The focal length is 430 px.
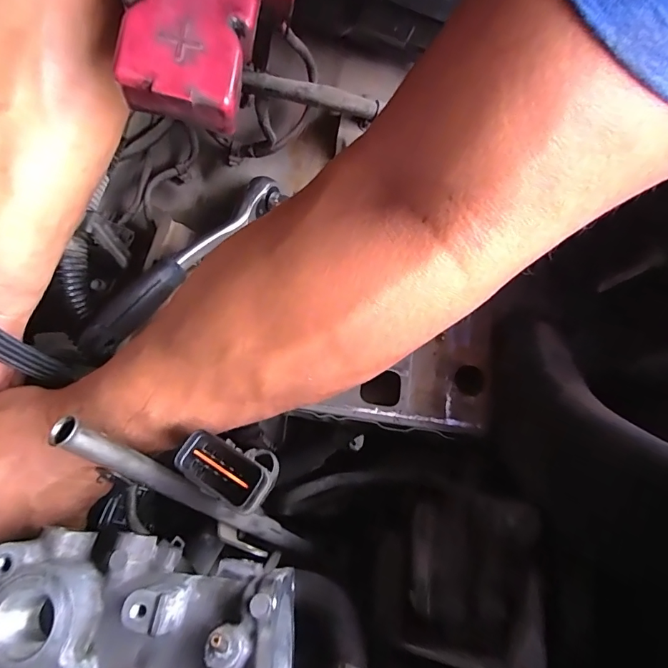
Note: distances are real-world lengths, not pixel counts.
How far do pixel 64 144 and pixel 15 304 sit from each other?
106mm

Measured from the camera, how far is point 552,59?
0.372 feet

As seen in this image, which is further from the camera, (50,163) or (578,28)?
(50,163)

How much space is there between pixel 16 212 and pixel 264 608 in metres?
0.246

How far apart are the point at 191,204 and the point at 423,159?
0.298m

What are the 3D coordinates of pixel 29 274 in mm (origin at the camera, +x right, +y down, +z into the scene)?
(-187, -37, 266)

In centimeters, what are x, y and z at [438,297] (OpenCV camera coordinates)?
(3.9, -1.4, 16.2)

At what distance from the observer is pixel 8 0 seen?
0.207 m

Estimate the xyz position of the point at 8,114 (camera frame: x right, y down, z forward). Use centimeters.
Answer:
(-16.6, -11.2, 22.1)

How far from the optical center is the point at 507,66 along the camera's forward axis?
120mm

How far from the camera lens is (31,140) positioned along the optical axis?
0.231 meters

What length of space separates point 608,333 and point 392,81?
0.857 feet

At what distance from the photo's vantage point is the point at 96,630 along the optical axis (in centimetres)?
20.0

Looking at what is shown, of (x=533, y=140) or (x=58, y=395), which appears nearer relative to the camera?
(x=533, y=140)

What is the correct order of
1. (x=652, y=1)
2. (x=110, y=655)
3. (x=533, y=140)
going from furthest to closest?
1. (x=110, y=655)
2. (x=533, y=140)
3. (x=652, y=1)

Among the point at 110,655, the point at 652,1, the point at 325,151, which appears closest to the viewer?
the point at 652,1

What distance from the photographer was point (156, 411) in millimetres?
216

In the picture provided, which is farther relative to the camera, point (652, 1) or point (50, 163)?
point (50, 163)

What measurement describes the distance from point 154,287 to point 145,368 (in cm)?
11.5

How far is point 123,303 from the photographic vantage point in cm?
29.9

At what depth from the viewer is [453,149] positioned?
0.139m

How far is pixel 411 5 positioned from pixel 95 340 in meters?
0.293

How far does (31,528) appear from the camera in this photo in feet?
0.810
